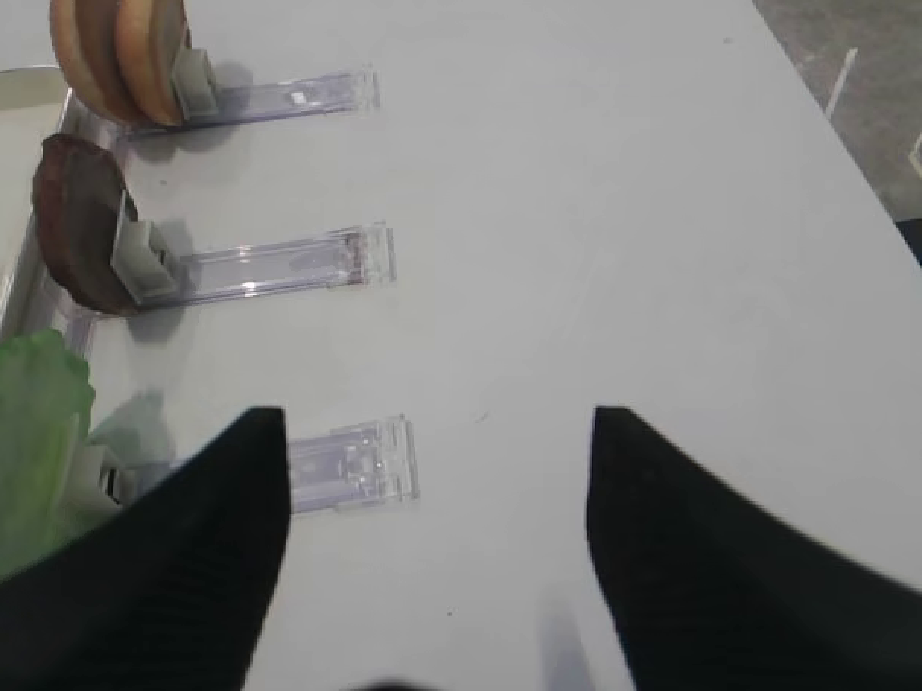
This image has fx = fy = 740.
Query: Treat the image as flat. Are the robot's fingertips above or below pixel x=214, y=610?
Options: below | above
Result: above
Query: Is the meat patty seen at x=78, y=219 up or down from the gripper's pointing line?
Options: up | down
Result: down
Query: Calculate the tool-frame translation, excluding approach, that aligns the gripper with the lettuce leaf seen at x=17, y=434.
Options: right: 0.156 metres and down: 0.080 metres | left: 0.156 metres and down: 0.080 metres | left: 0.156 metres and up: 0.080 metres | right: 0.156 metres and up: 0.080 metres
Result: left: 0.156 metres and down: 0.080 metres
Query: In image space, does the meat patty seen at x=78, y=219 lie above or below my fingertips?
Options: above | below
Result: above
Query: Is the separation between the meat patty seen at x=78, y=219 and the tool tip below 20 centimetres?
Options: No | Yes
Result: No
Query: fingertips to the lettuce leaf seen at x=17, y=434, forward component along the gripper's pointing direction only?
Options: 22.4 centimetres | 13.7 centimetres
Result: 13.7 centimetres
